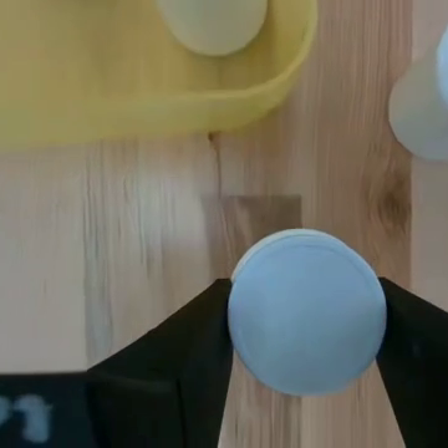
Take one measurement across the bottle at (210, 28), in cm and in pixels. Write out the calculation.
Real span ≈ 3.3 cm
Edge pixels: (169, 28), (260, 28)
Apparent span = 260 − 169 = 91 px
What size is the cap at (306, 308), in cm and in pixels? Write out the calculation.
Real span ≈ 3.6 cm
Edge pixels: (306, 230), (306, 393)
Apparent span = 393 − 230 = 163 px
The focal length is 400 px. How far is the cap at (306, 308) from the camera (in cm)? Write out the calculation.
Distance = focal length × real span ÷ apparent span = 400 × 3.6 ÷ 163 = 8.8 cm
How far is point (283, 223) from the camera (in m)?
0.16
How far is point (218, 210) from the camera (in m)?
0.16
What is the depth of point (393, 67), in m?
0.16
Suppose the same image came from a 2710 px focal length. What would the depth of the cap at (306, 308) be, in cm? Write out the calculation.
Distance = focal length × real span ÷ apparent span = 2710 × 3.6 ÷ 163 = 59.9 cm
